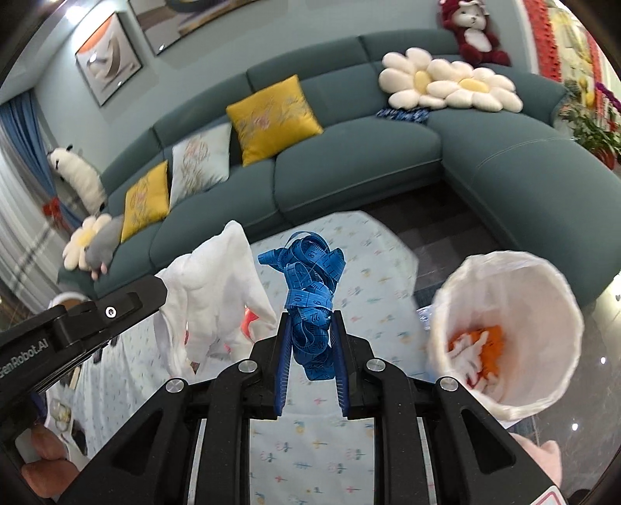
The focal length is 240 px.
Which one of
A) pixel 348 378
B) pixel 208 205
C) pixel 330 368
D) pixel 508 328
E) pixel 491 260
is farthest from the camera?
pixel 208 205

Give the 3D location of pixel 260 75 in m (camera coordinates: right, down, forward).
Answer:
(-0.300, -1.085, 1.073)

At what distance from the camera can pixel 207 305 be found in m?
0.135

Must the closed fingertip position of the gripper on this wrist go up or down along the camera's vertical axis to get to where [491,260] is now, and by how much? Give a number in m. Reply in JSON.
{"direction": "up", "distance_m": 0.038}

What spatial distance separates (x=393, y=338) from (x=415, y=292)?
1.887 feet

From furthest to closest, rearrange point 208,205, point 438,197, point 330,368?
point 438,197 → point 208,205 → point 330,368

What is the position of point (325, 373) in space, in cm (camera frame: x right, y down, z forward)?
(0.7, 6.0, 12.0)

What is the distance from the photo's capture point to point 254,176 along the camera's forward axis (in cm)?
101.7

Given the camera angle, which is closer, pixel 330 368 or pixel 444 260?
pixel 330 368

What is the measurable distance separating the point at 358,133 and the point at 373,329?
0.876 meters

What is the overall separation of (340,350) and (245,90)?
152.7 cm

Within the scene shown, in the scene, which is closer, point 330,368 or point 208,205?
point 330,368

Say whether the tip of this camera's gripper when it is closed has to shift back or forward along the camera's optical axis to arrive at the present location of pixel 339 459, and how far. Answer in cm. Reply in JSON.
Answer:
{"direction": "forward", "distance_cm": 9.8}

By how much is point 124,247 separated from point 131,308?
1.471 m

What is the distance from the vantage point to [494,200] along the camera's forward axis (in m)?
0.534

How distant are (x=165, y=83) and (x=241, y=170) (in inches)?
37.98

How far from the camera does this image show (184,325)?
129 millimetres

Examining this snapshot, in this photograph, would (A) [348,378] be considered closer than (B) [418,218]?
Yes

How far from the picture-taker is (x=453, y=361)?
38.1cm

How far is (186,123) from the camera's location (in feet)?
3.902

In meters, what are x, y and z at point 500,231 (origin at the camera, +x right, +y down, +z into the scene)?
(0.546, -0.087, 0.537)

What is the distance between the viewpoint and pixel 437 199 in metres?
1.087

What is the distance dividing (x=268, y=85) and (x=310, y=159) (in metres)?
0.676

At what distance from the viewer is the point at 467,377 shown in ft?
1.165

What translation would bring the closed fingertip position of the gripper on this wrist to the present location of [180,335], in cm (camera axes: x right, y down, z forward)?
(-8.4, 1.0, 0.1)

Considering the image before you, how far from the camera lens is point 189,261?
12.9 centimetres

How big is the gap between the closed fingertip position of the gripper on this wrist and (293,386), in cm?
24.1
